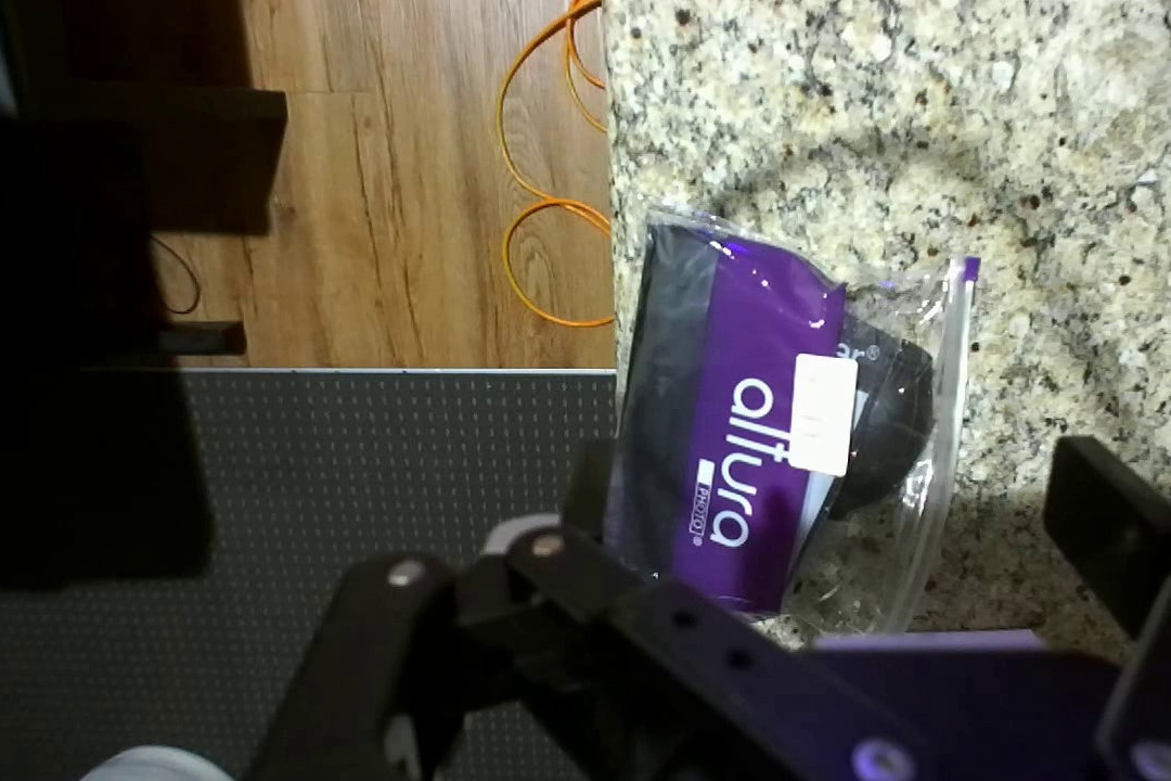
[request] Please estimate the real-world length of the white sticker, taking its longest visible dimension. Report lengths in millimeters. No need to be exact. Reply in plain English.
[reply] The maximum extent of the white sticker is roughly 50 millimeters.
